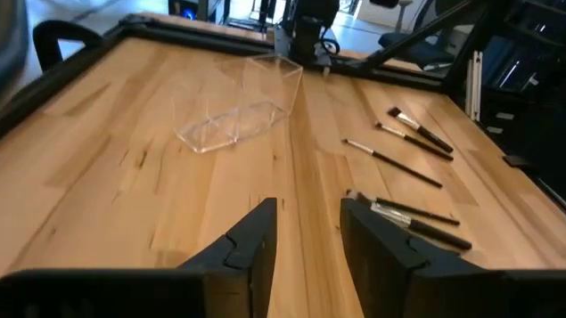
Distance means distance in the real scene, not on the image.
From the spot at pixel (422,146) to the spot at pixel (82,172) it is 46.9cm.
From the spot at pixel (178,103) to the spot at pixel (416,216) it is 35.9cm.
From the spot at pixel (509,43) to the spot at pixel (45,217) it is 92.7cm.
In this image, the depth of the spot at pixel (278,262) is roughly 26.2cm.
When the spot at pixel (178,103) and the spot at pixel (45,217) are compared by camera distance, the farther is the spot at pixel (178,103).
